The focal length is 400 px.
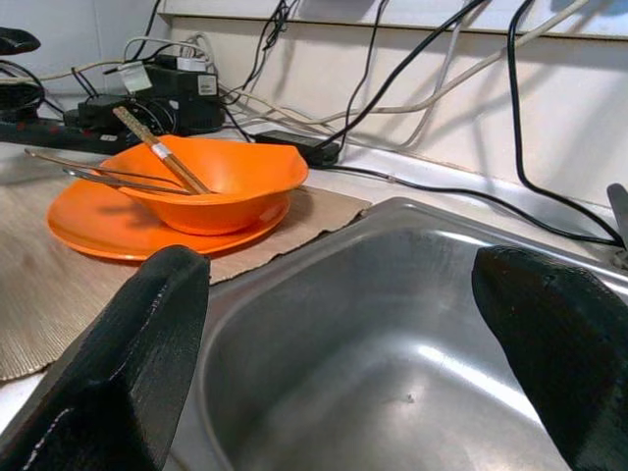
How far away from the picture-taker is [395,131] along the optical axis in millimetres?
576

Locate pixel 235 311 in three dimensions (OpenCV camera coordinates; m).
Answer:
(-0.058, 0.061, 0.291)

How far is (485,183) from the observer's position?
51.1 cm

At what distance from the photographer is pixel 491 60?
0.407 metres

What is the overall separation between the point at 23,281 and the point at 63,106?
634 mm

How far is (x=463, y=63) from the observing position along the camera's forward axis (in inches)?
19.12

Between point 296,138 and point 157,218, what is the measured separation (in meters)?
0.311

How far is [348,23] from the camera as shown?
0.547m

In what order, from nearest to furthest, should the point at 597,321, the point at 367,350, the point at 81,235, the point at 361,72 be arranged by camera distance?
the point at 597,321 → the point at 81,235 → the point at 367,350 → the point at 361,72

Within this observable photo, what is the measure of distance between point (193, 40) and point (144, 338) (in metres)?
0.891

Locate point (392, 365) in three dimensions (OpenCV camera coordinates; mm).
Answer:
(93, 162, 465)

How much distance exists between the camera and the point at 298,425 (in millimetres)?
381

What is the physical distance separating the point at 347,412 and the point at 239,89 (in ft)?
1.919

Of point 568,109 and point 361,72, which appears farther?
point 361,72

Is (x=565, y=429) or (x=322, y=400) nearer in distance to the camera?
(x=565, y=429)

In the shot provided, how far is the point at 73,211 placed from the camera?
0.387m

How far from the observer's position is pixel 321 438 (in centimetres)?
38.4

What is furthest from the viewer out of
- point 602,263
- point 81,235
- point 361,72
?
point 361,72

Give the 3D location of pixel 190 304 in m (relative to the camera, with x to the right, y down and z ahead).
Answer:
(-0.027, 0.016, 0.085)

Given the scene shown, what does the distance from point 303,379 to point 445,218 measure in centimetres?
24.6

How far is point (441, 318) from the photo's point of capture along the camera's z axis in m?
0.465

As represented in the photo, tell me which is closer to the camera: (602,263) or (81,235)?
(81,235)
